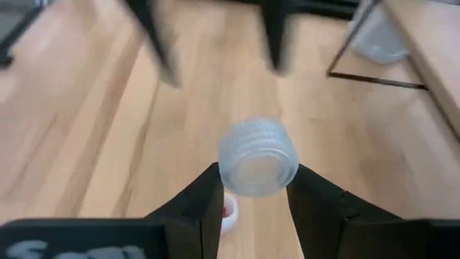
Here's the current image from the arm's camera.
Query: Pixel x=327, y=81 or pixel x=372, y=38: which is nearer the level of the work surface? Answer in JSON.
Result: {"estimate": "pixel x=327, y=81"}
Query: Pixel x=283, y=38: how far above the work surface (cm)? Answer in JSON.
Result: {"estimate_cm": 19.1}
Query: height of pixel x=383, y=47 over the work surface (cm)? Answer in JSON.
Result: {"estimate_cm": 3.2}
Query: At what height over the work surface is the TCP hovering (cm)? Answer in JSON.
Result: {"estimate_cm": 16.9}
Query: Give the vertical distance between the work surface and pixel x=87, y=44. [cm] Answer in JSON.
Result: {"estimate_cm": 0.0}
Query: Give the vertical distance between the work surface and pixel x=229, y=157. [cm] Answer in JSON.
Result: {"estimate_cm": 19.0}
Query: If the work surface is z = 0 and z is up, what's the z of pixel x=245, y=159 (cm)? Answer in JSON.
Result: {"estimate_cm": 19.2}
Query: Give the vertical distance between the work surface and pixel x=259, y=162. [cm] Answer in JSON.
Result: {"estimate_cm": 19.0}
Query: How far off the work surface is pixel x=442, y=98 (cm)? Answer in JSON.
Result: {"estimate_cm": 14.0}
